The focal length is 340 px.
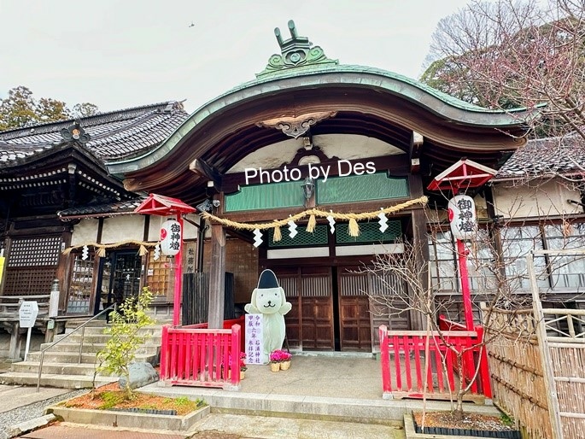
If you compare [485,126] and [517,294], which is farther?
[517,294]

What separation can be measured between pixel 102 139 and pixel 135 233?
17.0ft

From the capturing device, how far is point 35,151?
30.9ft

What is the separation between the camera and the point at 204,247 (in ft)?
29.3

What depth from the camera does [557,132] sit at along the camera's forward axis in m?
5.89

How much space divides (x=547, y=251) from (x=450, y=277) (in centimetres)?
427

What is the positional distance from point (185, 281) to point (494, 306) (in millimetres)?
5387

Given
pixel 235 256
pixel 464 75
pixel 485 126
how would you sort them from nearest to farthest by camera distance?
pixel 485 126 < pixel 235 256 < pixel 464 75

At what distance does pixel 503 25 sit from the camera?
5.83 metres

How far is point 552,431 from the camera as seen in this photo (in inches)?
117

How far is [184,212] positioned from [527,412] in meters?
5.74

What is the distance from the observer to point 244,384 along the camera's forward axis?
5.58m

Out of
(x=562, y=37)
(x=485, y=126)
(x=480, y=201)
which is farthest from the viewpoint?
(x=480, y=201)

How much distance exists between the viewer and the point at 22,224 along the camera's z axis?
416 inches

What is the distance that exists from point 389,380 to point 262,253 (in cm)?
481

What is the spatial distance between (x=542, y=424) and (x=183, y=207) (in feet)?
18.8

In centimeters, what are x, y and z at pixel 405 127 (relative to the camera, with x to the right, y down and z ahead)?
(174, -142, 518)

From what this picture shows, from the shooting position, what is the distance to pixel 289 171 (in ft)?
20.4

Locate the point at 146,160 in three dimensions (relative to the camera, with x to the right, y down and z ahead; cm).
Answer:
(-264, -106, 607)

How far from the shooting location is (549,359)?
3.08 meters

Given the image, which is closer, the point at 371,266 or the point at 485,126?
the point at 485,126

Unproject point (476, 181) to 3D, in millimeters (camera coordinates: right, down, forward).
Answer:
(2793, -578, 5113)
